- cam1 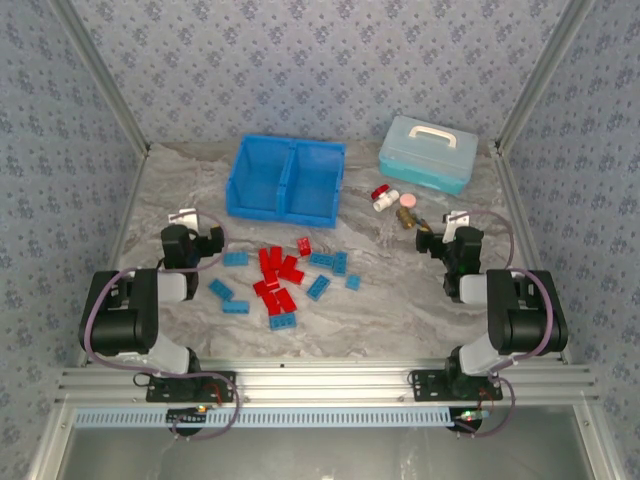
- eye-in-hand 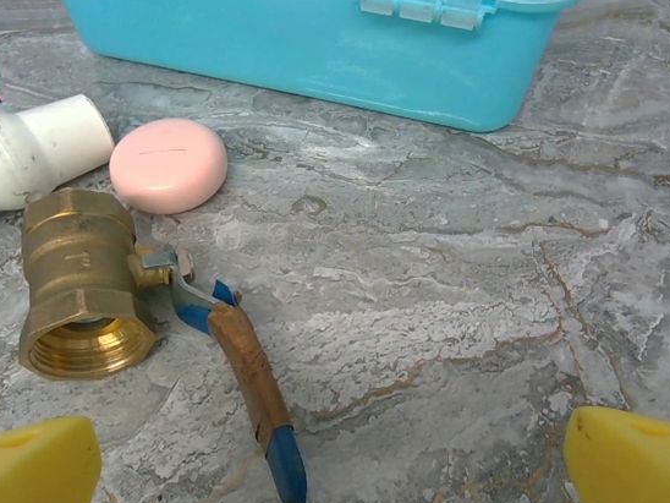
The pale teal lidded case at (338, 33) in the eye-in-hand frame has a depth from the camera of 21.3 centimetres.
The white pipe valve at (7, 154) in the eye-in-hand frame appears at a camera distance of 18.0 centimetres.
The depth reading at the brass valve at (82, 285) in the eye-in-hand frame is 14.4 centimetres.
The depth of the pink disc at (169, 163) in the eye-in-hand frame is 19.5 centimetres.
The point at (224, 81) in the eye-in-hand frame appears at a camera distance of 26.3 centimetres.
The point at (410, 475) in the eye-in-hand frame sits 14.1 centimetres from the camera.
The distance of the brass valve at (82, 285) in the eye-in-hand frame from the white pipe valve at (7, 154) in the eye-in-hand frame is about 7.7 centimetres.
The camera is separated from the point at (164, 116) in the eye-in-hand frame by 24.5 centimetres.
